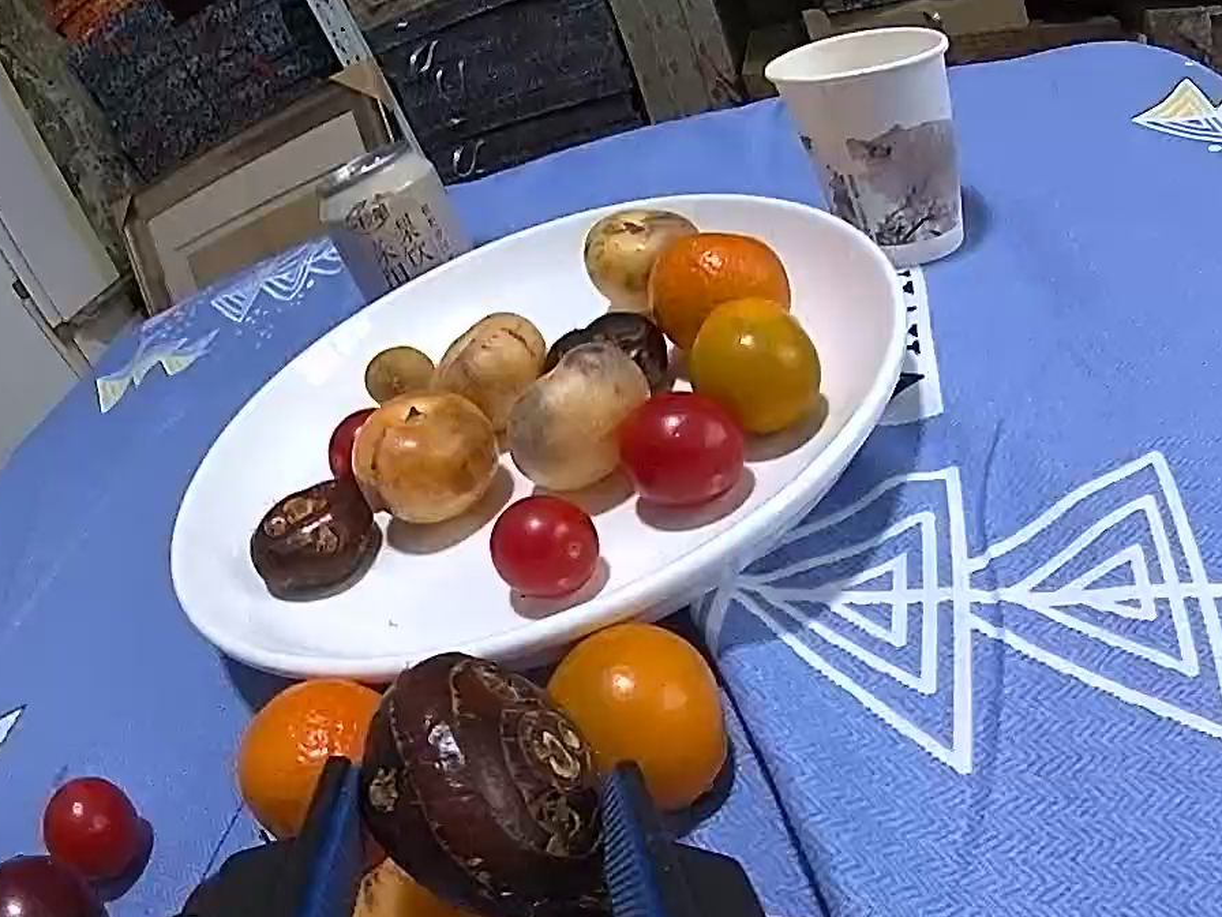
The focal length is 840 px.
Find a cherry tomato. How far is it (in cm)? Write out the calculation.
Location: (546, 547)
Edge pixels: (490, 545), (598, 545)
Size in the image = 598 - 490 = 108 px
True size ~ 2.7 cm
Distance = focal length * true size / size in the image = 840 * 2.7 / 108 = 21.0 cm
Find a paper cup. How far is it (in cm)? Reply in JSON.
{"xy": [863, 98], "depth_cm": 23.5}
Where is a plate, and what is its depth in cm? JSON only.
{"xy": [431, 591], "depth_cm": 24.5}
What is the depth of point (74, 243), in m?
1.456
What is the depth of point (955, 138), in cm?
24.9
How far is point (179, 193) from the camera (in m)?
1.395
